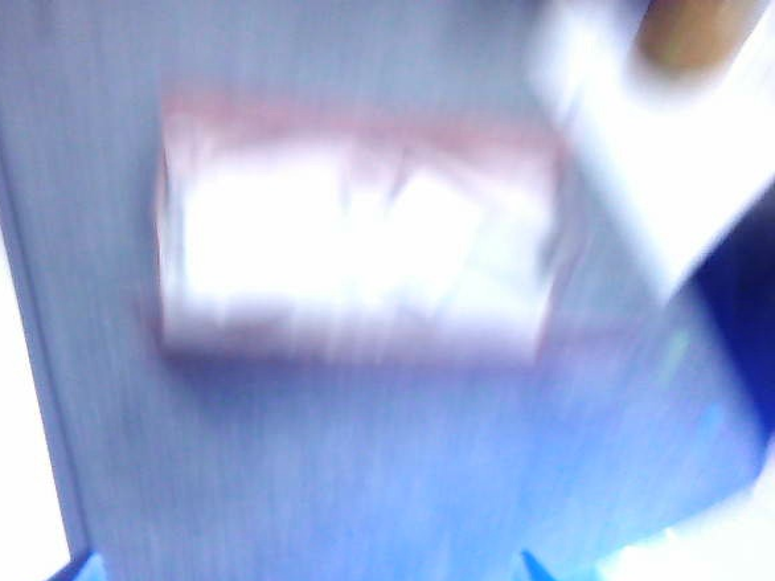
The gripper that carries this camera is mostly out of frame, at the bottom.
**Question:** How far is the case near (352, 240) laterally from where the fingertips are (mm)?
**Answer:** right 3

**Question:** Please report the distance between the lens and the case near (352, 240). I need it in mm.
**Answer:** 252

